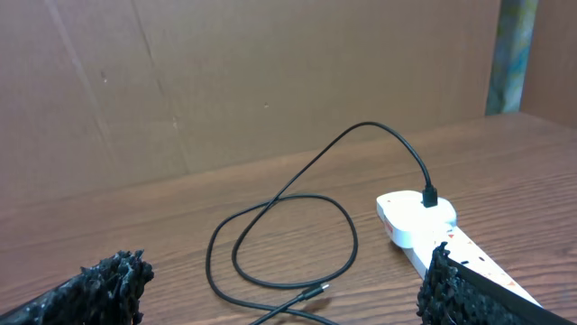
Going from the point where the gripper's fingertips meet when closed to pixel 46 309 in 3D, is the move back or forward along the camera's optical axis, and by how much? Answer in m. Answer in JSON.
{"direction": "back", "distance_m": 0.035}

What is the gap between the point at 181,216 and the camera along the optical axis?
19.12 inches

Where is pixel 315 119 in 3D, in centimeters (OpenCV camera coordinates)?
(6.1, -8.7, 61.3)

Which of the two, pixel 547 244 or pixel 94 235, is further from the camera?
pixel 94 235

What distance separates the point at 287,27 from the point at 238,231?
1.229ft

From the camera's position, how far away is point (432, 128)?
2.079ft

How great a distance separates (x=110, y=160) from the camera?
24.23 inches

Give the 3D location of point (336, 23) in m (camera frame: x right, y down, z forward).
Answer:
(0.095, -0.255, 0.543)

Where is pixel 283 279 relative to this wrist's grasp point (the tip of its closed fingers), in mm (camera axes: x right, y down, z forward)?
(-2, 98, 233)

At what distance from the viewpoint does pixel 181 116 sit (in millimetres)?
591

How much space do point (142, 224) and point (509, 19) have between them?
776 millimetres

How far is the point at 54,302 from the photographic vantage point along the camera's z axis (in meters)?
0.06

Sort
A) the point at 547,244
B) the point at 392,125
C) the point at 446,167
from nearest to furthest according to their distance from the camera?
the point at 547,244 → the point at 446,167 → the point at 392,125

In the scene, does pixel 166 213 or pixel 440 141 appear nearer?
pixel 166 213

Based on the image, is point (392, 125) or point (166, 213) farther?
point (392, 125)

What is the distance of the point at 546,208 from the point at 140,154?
2.237ft

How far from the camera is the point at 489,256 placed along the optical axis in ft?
1.00

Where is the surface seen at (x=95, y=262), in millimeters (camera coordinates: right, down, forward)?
(-273, 145, 415)

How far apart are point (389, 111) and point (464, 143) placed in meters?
0.15

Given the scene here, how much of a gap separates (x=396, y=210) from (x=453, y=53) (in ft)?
1.38

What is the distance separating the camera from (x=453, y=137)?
57.5cm

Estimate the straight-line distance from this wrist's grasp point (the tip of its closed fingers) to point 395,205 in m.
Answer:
0.29

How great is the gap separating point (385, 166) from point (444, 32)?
0.29m

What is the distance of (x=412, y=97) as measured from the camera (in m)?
0.61

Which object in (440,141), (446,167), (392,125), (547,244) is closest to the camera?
(547,244)

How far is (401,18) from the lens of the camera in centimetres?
54.7

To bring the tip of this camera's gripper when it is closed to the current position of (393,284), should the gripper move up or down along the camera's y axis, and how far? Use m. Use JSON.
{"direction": "down", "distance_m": 0.091}
